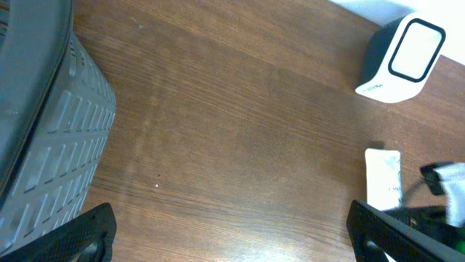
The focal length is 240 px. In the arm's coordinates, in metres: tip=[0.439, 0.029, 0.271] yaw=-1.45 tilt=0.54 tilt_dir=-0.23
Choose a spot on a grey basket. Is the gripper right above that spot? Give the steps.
Grey basket: pixel (44, 199)
Spot straight below the gripper: (195, 160)
Error right in the image ≈ -0.114 m
Error up in the image ≈ -0.011 m
Image right, in the arm's axes = (cos(yaw), sin(yaw)) = (cos(-1.45), sin(-1.45)) = (0.121, -0.993)
Image up, in the arm's axes = (-sin(yaw), cos(yaw)) = (0.993, 0.121)
Move = error right × image right + error up × image up = -0.114 × (0.121, -0.993) + (-0.011) × (0.993, 0.121) = (-0.025, 0.112) m
Target = tip + move = (0.439, 0.029) + (-0.025, 0.112) = (0.414, 0.141) m
Distance to move = √((-0.025)² + 0.112²) = 0.115 m
Lined up (within 0.02 m)? 0.115 ≥ 0.02, so no
